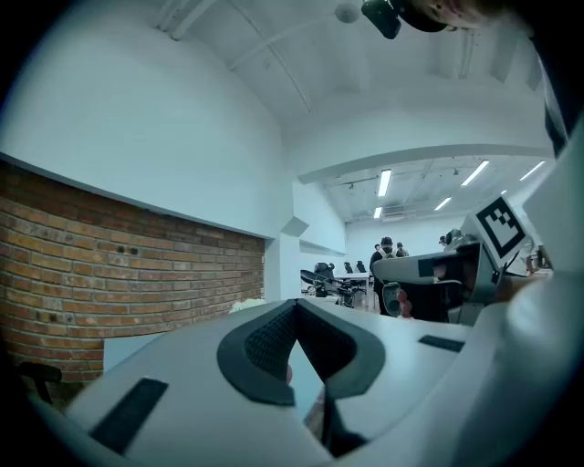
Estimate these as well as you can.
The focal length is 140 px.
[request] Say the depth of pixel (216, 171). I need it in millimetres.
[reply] 831
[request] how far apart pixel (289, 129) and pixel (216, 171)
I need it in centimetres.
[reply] 146.4
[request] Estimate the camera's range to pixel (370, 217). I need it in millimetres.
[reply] 4848
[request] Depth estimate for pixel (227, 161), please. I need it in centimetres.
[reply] 91.6
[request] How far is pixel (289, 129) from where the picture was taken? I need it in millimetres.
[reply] 1729
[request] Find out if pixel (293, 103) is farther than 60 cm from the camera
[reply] Yes
